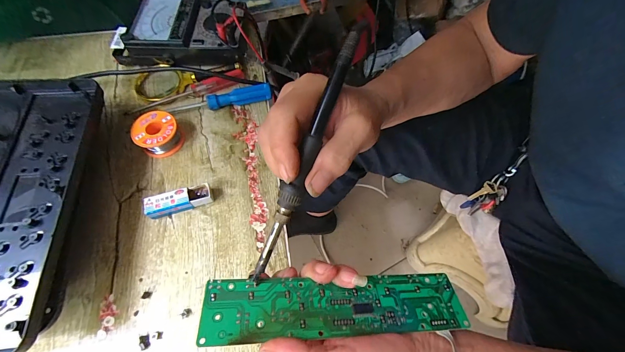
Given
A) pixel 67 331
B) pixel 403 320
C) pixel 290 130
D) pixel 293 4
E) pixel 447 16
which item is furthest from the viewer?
pixel 447 16

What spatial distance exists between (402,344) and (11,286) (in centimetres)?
33.3

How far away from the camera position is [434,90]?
0.316m

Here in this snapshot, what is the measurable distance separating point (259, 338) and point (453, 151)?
353 mm

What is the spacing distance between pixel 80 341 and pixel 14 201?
0.505 feet

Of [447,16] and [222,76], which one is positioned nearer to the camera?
[222,76]

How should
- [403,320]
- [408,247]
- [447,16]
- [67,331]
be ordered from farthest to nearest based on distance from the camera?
[447,16] → [408,247] → [67,331] → [403,320]

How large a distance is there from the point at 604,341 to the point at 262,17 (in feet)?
2.218

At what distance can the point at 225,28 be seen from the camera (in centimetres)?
38.3

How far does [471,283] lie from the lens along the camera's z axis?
0.642 m

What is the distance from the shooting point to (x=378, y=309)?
0.220 meters

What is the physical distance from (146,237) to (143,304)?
0.072m

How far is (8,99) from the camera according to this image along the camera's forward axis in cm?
32.6

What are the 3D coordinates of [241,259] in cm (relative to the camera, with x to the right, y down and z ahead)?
(-8.0, 9.4, 30.9)

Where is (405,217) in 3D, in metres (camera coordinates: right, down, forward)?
(0.287, 0.129, 0.847)

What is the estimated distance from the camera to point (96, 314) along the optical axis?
0.280 metres

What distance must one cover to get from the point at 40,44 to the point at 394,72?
0.567 meters

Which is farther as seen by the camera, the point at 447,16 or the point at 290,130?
the point at 447,16

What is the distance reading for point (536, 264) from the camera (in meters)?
0.394

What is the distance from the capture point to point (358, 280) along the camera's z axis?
213 mm

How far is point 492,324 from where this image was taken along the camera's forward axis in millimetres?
693

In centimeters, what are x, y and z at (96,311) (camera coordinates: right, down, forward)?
(-22.1, 13.9, 28.1)
